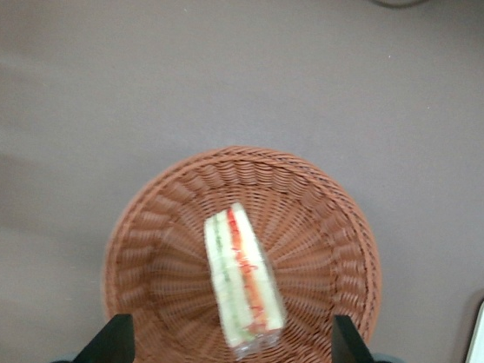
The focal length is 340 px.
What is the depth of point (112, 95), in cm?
39.5
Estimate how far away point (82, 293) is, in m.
0.398
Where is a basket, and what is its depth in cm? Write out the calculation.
Position in the image: (154, 226)
Opposite edges: (105, 281), (381, 281)
Apparent span = 381 - 105 = 276 px
Physical span ≈ 28.8 cm
Depth = focal length · physical span / apparent span = 340 · 28.8 / 276 = 35.5 cm
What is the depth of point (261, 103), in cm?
40.3
